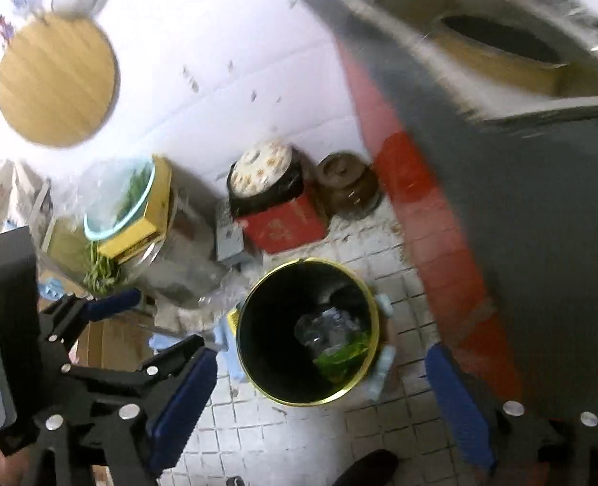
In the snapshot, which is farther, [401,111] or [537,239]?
[401,111]

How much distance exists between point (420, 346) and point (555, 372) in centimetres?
75.7

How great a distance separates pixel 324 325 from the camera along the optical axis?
2.170 feet

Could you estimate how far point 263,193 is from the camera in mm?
869

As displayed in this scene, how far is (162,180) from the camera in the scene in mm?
865

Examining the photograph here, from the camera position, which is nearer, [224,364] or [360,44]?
[360,44]

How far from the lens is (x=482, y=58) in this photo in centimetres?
26.2

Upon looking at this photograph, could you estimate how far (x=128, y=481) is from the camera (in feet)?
0.14

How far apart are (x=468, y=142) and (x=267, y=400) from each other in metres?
0.95

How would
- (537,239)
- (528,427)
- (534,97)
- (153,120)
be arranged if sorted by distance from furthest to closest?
(153,120), (534,97), (537,239), (528,427)

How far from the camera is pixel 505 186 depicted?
0.559 ft

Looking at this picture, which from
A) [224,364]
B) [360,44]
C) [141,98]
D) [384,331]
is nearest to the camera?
[360,44]

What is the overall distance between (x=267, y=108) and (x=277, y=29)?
0.28 m

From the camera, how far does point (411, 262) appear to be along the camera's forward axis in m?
0.92

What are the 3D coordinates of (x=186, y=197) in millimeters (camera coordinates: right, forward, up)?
(-392, 969, 163)

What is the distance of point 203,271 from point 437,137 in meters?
0.97

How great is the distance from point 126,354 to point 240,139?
106.7cm

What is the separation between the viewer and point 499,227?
0.526 feet

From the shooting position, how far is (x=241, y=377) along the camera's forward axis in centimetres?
89.4

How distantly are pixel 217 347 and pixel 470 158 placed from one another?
3.043 feet

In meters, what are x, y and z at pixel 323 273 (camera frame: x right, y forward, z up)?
(0.044, 0.523, -0.053)

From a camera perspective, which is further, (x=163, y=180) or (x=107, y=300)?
(x=163, y=180)

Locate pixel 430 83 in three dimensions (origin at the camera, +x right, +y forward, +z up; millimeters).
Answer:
(123, 236, 160)
